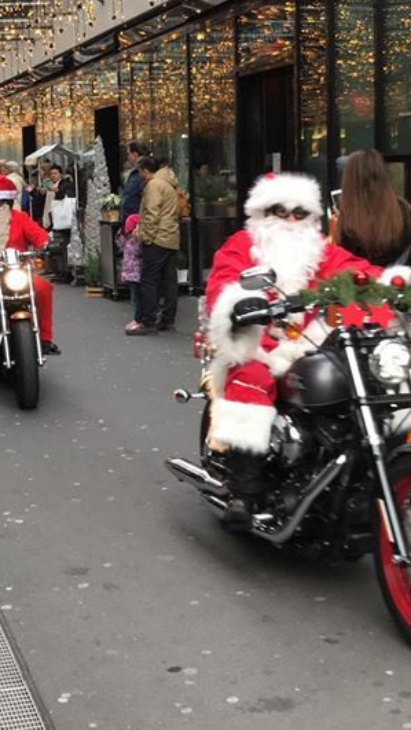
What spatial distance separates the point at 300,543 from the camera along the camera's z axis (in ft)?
15.3

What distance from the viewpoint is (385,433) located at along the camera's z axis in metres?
4.29

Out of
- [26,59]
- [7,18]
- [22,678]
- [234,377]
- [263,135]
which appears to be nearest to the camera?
[22,678]

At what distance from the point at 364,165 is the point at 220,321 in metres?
1.67

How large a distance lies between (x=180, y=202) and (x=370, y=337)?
9.50 m

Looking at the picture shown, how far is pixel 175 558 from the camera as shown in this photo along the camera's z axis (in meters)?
5.03

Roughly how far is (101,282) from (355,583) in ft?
37.4

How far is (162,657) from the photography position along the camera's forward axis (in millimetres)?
4026

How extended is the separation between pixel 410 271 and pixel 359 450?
2.50ft

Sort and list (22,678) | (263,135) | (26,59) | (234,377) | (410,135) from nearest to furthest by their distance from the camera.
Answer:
(22,678)
(234,377)
(410,135)
(263,135)
(26,59)

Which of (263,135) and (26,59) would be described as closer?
(263,135)

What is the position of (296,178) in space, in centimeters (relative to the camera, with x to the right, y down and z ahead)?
(41, -84, 498)

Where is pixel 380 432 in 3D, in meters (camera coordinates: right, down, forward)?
(0.64, 0.25, 4.16)

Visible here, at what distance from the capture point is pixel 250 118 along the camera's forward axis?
1548 centimetres

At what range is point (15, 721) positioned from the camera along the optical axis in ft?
11.7

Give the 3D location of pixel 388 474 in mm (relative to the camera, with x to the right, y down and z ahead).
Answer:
(653, 391, 4047)

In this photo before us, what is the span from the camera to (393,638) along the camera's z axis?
415 centimetres

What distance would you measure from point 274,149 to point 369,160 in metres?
9.44

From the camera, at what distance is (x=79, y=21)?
24358 millimetres

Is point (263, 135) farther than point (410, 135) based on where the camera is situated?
Yes

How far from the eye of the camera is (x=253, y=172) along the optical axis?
624 inches

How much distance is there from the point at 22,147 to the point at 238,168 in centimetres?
2123

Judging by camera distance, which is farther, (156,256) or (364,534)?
(156,256)
